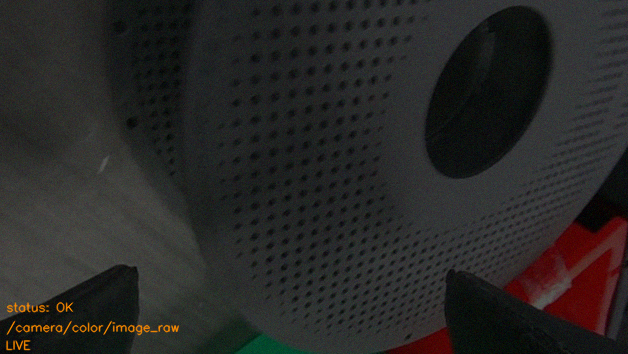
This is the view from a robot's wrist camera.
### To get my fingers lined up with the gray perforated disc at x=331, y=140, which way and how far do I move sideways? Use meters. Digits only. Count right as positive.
0.010

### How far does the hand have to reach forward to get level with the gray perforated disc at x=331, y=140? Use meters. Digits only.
0.016

